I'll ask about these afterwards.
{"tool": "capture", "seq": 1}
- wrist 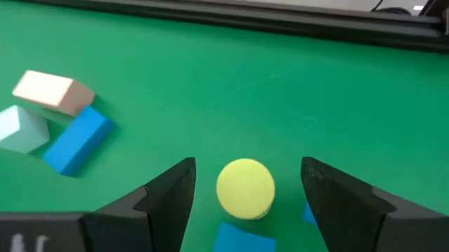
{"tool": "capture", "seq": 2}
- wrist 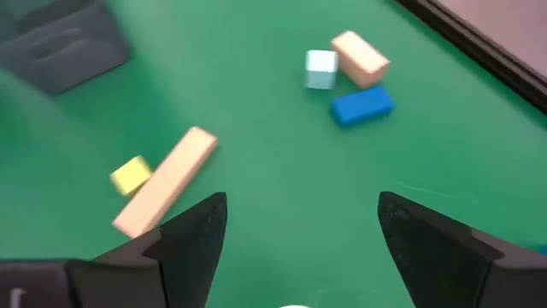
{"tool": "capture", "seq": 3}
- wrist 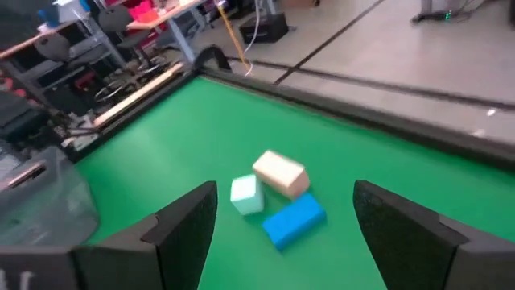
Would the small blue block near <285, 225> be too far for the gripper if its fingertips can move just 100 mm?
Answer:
Yes
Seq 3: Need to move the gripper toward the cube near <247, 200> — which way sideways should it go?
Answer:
Left
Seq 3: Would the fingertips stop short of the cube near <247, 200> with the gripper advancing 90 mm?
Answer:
Yes
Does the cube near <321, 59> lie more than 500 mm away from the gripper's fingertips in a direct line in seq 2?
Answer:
No
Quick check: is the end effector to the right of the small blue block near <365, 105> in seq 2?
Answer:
No
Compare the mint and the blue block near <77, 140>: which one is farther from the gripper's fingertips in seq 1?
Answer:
The mint
